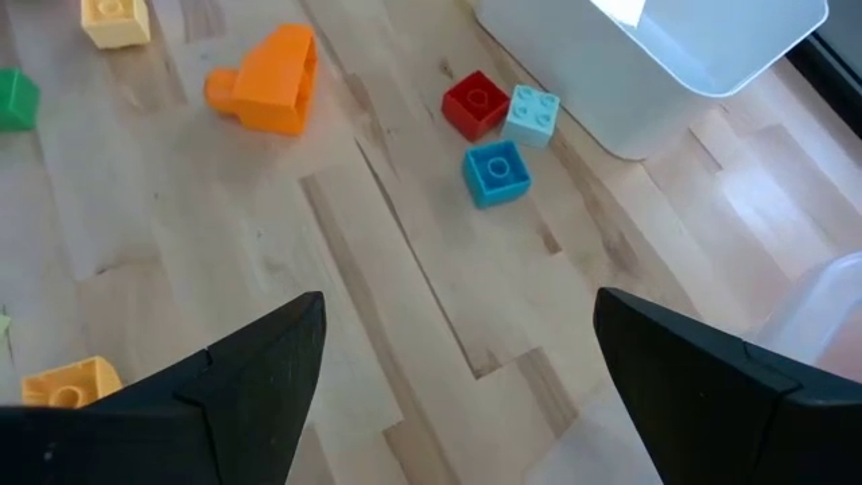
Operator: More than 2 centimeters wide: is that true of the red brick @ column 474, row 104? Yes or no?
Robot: Yes.
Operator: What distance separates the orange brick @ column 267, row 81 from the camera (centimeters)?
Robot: 26.0 centimeters.
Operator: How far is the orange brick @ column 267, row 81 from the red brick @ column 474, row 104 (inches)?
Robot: 5.1 inches.
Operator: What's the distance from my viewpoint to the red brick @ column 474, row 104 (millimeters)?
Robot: 289 millimeters.
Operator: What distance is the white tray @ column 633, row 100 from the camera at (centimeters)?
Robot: 26.1 centimeters.
